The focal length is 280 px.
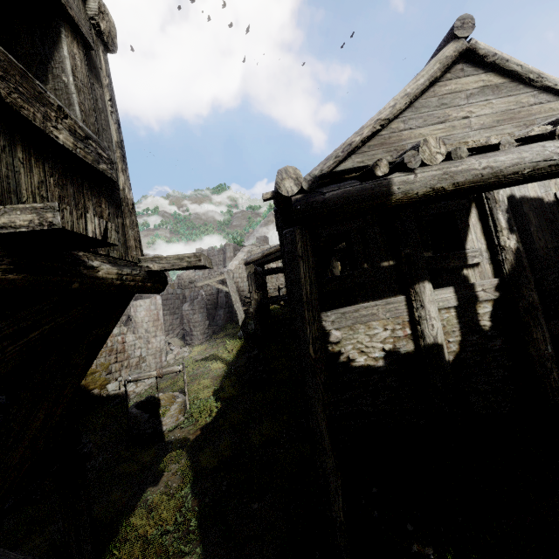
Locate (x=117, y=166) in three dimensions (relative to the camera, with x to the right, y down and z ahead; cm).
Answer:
(-161, -112, 278)

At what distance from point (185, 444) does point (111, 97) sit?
903 cm

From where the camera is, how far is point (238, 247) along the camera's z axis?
37.3 metres

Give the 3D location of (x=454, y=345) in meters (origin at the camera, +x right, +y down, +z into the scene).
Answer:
(3.76, 1.42, 6.01)

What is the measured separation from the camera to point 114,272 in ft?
7.18

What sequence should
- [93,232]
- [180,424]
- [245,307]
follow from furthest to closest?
[245,307], [180,424], [93,232]

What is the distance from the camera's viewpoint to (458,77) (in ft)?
20.9

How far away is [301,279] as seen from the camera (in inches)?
159

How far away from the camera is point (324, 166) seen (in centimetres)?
643

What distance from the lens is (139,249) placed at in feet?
9.32

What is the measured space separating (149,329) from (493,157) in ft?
58.4

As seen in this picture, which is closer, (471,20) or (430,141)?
(430,141)

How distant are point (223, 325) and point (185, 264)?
76.0 ft

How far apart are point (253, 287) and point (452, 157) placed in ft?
40.8

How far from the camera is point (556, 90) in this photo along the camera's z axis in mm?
6312

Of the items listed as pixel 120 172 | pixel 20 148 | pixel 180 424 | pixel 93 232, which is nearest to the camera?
pixel 93 232

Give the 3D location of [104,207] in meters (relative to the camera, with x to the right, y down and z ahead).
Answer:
(-1.52, -0.62, 2.42)

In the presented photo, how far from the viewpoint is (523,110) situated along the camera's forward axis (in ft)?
21.0

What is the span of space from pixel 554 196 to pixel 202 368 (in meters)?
15.5

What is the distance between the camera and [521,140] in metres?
4.57

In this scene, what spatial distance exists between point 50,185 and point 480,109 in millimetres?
8324

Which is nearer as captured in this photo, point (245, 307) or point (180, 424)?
point (180, 424)
